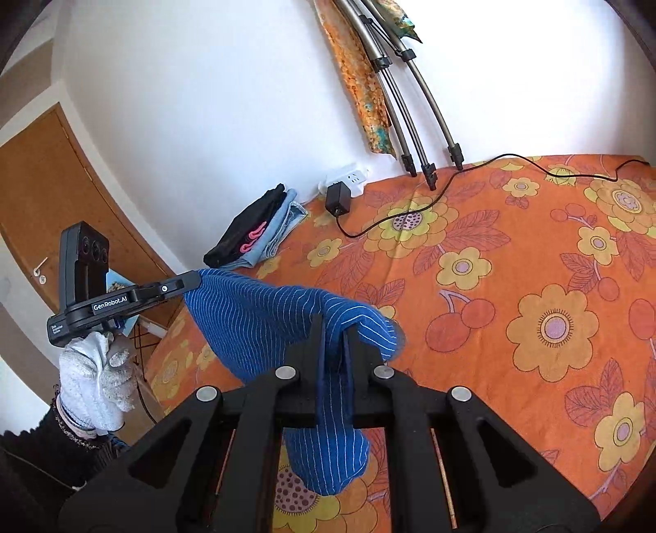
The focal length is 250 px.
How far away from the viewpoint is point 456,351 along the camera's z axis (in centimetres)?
21.3

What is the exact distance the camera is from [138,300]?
0.170 metres

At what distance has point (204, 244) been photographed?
128.1 cm

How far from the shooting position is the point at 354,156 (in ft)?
1.854

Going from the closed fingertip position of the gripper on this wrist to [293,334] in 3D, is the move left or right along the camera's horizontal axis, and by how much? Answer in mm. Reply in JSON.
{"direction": "left", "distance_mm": 23}

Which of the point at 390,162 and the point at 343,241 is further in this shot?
the point at 390,162

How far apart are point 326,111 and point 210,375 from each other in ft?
1.908

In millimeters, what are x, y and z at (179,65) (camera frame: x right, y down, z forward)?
(-462, -593, 498)

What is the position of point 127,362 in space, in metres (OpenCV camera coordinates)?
(-0.199, 0.102, 0.173)

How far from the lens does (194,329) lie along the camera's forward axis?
20.33 inches

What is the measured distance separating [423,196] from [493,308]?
0.279 m

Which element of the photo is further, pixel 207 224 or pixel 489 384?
pixel 207 224

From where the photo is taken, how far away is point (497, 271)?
250 mm

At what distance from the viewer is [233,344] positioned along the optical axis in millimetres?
187

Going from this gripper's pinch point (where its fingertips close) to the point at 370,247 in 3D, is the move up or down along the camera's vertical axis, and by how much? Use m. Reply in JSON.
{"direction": "up", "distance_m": 0.055}

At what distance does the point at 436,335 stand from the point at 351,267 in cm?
18.6

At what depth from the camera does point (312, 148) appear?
0.592 m

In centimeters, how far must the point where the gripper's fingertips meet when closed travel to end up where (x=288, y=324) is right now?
3.3

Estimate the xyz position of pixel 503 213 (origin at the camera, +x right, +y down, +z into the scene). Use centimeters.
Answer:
(25.6, -6.6, 30.6)

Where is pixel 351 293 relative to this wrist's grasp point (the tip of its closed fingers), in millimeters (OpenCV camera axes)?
(30, 12, 221)

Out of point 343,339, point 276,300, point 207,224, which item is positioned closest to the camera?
point 343,339

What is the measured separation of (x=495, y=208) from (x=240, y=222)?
0.584 meters

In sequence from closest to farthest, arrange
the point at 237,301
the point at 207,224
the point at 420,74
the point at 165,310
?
1. the point at 237,301
2. the point at 420,74
3. the point at 207,224
4. the point at 165,310

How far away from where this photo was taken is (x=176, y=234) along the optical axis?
1.371 meters

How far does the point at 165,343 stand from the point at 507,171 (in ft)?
2.963

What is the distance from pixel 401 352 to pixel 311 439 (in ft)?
0.521

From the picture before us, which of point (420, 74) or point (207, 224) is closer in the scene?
point (420, 74)
